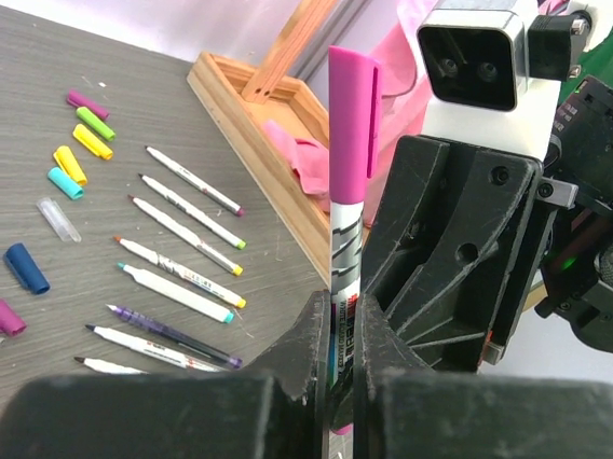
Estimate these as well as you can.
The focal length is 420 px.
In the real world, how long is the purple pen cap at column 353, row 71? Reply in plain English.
Judging from the image, the purple pen cap at column 353, row 71 is about 4.0 cm long.

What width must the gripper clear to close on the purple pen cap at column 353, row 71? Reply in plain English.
The physical width of the purple pen cap at column 353, row 71 comes out to 1.3 cm.

